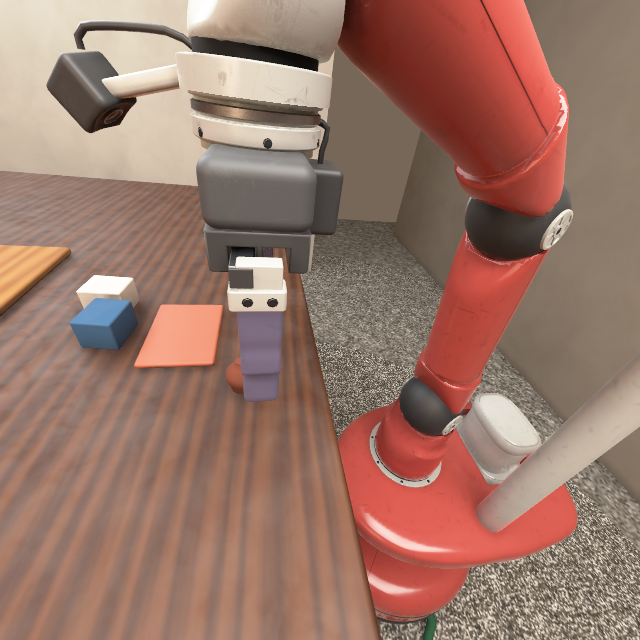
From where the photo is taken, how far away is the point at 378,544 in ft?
1.819

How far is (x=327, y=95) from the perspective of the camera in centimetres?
13.5

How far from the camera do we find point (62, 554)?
0.764ft

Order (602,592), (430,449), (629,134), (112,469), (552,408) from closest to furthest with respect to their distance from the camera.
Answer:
(112,469), (430,449), (602,592), (629,134), (552,408)

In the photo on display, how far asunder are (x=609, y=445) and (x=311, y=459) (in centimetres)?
39.1

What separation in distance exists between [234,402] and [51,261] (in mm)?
474

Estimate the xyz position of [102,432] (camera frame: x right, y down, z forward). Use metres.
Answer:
(-0.232, 0.120, 0.314)

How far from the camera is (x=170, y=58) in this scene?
145.7cm

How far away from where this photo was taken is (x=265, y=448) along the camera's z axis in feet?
1.052

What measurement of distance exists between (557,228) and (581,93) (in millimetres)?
1647

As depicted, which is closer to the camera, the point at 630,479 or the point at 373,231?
the point at 630,479

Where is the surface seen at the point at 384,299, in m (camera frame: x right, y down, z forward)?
(0.459, -0.146, 2.099)

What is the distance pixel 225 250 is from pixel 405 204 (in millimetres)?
3116

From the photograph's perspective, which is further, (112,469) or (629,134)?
(629,134)

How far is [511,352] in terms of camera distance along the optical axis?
5.540 ft

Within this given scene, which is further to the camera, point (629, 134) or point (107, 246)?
point (629, 134)

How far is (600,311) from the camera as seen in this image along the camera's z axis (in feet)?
4.084

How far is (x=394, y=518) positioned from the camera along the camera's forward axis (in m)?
0.572

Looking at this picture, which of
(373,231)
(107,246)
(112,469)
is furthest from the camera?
(373,231)

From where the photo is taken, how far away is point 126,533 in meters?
0.248

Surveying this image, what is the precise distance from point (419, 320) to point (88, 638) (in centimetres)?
193.1

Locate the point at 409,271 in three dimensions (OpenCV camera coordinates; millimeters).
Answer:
(762, -413, 2510)

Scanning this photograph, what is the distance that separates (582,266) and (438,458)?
1.296 meters
